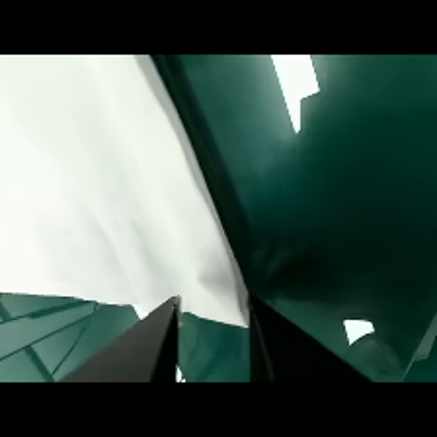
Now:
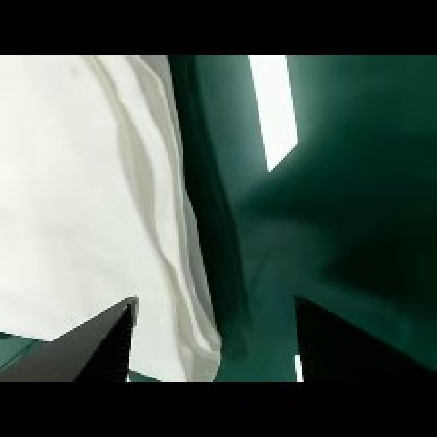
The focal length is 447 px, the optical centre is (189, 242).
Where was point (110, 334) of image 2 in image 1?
on the gripper
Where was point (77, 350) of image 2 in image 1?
on the gripper
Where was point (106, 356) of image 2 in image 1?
on the gripper
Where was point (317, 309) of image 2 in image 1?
on the gripper
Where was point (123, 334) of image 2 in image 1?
on the gripper
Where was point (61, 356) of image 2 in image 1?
on the gripper
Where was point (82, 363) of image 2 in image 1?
on the gripper
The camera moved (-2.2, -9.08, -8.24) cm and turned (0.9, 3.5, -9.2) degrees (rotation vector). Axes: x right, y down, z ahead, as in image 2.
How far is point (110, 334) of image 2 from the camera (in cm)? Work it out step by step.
Same point in image 1: it moves with the camera, so can't triangulate
Depth ~ 13.3 cm
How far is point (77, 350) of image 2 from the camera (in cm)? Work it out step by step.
Same point in image 1: it moves with the camera, so can't triangulate
Depth ~ 11.8 cm
